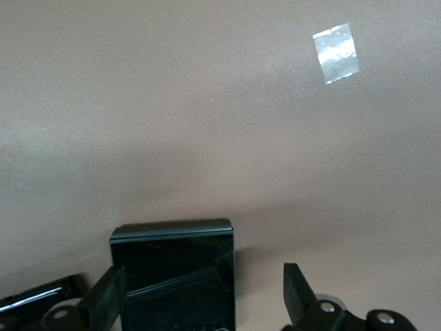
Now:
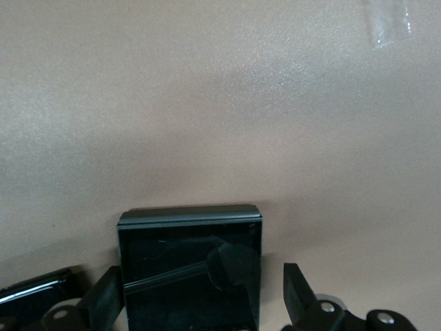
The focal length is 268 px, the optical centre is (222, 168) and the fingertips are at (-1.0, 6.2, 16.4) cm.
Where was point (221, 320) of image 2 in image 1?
[202, 320]
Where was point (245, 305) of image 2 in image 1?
[223, 307]
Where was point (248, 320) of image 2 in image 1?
[226, 320]
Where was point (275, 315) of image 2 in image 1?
[252, 316]
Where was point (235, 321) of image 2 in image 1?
[214, 321]
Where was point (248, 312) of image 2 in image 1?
[226, 313]
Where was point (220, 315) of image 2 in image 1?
[200, 316]
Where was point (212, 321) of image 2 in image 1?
[194, 320]
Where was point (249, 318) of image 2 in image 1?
[226, 318]
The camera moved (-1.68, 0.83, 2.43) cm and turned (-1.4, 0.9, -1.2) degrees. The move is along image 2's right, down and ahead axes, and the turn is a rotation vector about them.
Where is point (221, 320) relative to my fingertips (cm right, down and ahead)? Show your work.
Match in image 1: (202, 320)
Lens distortion: small
Without the rotation = (202, 320) rotated by (1.4, -0.9, 1.2) degrees = (195, 311)
Parallax in x = 195 - 221 = -26 px
Pixels from centre = 195 - 222 = -27 px
Depth = (focal length · move right - pixels from centre · move ahead) / parallax = (268 · (-1.68) - (-27) · 2.43) / (-26) = (-450.24 - (-65.61)) / (-26) = -384.63 / (-26) = 14.8 cm
Right of the camera = (x - centre x) · depth / focal length = (221 - 222) · 14.8 / 268 = -0.1 cm
Down from the camera = (y - centre y) · depth / focal length = (320 - 168) · 14.8 / 268 = 8.4 cm
From the fingertips = (right, down, depth) - fingertips = (-0.1, 8.4, 14.8) - (-1.0, 6.2, 16.4) = (0.9, 2.2, -1.6) cm
Between the fingers? no
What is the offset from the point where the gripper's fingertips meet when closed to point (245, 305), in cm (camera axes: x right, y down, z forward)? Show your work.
Match in image 1: (223, 307)
Lens distortion: small
Without the rotation = (223, 307) rotated by (1.4, -0.9, 1.2) degrees = (216, 299)
Parallax in x = 216 - 245 = -29 px
Pixels from centre = 216 - 222 = -6 px
Depth = (focal length · move right - pixels from centre · move ahead) / parallax = (268 · (-1.68) - (-6) · 2.43) / (-29) = (-450.24 - (-14.58)) / (-29) = -435.66 / (-29) = 15.0 cm
Right of the camera = (x - centre x) · depth / focal length = (245 - 222) · 15.0 / 268 = 1.3 cm
Down from the camera = (y - centre y) · depth / focal length = (305 - 168) · 15.0 / 268 = 7.7 cm
From the fingertips = (right, down, depth) - fingertips = (1.3, 7.7, 15.0) - (-1.0, 6.2, 16.4) = (2.3, 1.5, -1.4) cm
Between the fingers? maybe
